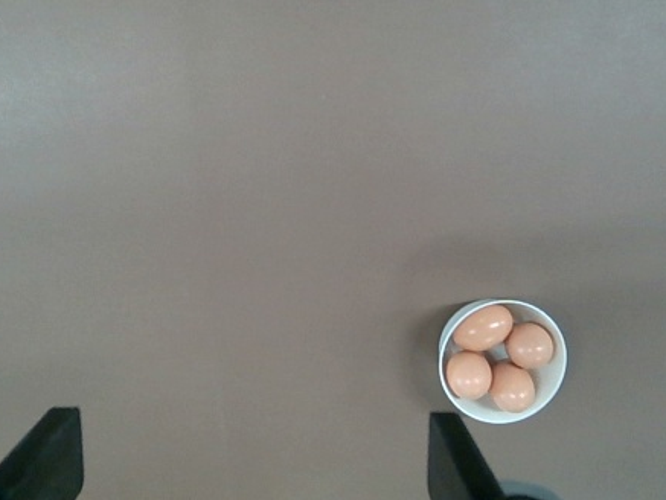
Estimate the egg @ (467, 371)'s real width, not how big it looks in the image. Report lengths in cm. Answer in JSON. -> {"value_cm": 4.0}
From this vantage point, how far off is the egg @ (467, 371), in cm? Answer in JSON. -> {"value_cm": 53.2}
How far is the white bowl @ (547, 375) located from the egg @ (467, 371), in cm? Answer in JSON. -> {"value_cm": 8.4}
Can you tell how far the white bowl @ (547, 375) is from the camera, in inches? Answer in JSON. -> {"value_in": 21.7}
